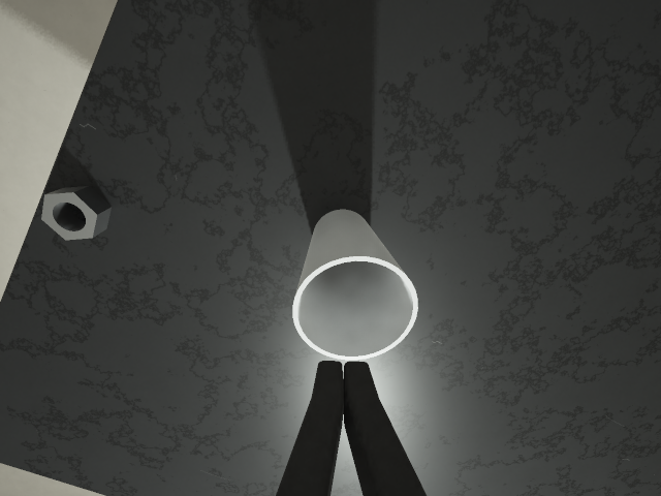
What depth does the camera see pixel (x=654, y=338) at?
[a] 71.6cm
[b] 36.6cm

b

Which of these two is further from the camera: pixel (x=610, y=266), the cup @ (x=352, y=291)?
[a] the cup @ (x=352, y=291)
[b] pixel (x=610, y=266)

b

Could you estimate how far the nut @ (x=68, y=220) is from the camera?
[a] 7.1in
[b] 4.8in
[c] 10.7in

c

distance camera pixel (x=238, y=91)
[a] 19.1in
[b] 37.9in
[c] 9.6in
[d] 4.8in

c

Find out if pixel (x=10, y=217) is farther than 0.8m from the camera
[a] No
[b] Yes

b

